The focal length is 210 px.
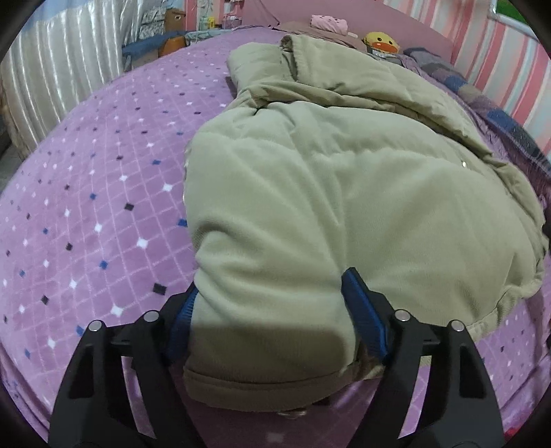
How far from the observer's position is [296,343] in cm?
7.5

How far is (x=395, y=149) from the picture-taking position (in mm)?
140

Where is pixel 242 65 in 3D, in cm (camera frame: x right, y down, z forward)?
(-4.6, -21.9, 24.1)

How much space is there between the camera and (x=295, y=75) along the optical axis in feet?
0.703

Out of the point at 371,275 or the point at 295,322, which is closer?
the point at 295,322

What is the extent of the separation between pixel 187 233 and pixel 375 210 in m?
0.123

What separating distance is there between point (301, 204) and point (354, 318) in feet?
0.210

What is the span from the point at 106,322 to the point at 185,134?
0.622 feet

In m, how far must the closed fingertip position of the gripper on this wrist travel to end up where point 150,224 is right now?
0.095

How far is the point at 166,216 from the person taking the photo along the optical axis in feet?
0.460

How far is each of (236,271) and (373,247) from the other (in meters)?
0.077

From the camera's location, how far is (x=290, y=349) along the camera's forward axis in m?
0.073

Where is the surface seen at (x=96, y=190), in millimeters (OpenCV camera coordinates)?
(-164, -27, 143)

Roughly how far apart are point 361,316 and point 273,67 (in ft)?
0.934

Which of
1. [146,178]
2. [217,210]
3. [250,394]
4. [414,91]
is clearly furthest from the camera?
[414,91]

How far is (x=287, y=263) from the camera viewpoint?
0.299ft

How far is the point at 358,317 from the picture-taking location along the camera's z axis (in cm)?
8.4

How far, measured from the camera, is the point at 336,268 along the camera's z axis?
104 mm

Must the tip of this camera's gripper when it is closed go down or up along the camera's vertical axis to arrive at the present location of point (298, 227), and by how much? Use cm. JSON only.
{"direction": "up", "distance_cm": 3.1}

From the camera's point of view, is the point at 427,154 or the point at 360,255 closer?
the point at 360,255

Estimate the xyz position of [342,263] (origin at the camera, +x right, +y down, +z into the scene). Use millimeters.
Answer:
(36, 24, 110)

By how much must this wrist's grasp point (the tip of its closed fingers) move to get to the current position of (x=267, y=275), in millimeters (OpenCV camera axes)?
(-3, -12, -43)

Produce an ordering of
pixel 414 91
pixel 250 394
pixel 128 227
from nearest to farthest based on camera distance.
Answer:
pixel 250 394, pixel 128 227, pixel 414 91

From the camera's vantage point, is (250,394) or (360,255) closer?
(250,394)

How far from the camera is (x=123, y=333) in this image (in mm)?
59

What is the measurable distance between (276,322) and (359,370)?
0.054 m

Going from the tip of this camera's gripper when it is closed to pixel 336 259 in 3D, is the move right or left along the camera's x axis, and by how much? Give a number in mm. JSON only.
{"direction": "right", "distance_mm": 33}
